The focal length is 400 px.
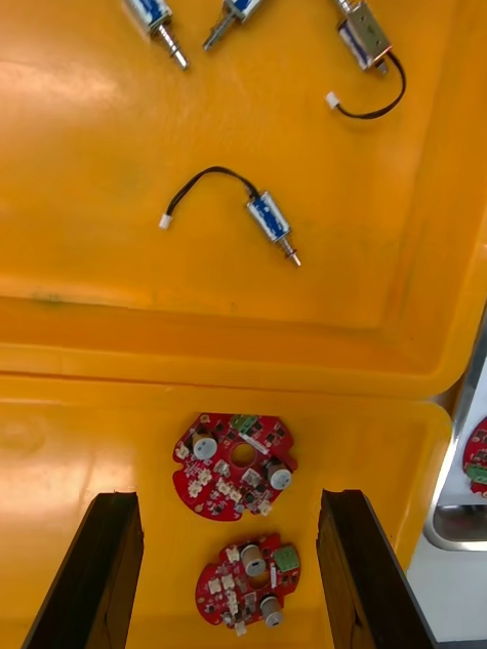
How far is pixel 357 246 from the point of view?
27.2cm

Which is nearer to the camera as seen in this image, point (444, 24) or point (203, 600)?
point (444, 24)

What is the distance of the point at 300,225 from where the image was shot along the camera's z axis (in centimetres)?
26.2

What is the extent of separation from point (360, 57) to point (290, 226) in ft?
0.340

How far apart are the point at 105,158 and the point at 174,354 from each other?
0.124m

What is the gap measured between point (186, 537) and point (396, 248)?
0.272 metres

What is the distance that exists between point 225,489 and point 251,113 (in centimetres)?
25.1

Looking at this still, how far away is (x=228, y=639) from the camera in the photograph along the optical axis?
0.362 meters

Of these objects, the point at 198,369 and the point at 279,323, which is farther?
the point at 279,323

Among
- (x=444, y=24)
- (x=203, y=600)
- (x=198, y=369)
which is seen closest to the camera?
(x=198, y=369)

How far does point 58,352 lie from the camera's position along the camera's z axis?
0.646ft

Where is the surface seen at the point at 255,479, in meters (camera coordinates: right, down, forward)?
(0.009, 0.115, 0.302)

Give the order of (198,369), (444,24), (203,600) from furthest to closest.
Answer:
(203,600)
(444,24)
(198,369)

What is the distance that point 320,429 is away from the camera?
1.026 feet

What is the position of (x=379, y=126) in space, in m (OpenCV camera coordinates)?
(0.085, -0.124, 0.250)

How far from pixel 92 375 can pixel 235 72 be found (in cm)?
18.8

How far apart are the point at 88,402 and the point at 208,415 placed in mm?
99

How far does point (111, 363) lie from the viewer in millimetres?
203

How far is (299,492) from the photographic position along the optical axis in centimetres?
32.7

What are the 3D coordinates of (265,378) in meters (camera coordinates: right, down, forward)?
(0.012, 0.029, 0.219)

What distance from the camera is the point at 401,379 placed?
23.2 centimetres

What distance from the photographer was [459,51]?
234mm
